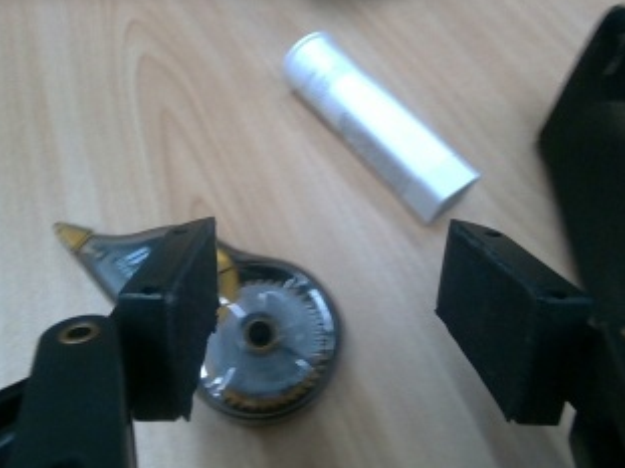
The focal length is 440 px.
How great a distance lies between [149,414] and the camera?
0.235 feet

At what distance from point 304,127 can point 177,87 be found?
0.062m

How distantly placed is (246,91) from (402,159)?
8.2 centimetres

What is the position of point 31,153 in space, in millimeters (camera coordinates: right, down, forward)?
(-114, -33, 170)

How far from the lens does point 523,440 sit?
0.436 feet

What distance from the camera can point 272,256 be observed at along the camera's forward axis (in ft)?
0.512

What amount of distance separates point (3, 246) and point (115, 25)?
0.128 m

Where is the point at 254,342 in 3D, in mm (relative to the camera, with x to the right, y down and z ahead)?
(-17, 32, 127)

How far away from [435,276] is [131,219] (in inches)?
4.42

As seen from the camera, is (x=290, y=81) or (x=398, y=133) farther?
(x=290, y=81)

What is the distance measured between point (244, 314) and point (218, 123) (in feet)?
0.304

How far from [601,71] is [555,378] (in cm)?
11.9

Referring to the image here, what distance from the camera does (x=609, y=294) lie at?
156 mm

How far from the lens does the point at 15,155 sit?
16.9cm

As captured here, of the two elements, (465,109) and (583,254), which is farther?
(465,109)

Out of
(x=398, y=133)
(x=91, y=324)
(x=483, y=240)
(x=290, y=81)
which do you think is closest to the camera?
(x=91, y=324)

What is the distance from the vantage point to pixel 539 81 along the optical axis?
21.6cm

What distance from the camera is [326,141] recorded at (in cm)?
18.5

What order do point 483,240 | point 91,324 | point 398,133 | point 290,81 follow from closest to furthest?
point 91,324
point 483,240
point 398,133
point 290,81

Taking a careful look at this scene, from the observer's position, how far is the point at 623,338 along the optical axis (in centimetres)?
6.8

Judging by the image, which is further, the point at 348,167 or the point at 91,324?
the point at 348,167

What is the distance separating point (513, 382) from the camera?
0.078m

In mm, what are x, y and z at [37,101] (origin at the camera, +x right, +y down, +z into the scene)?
(-121, -58, 184)
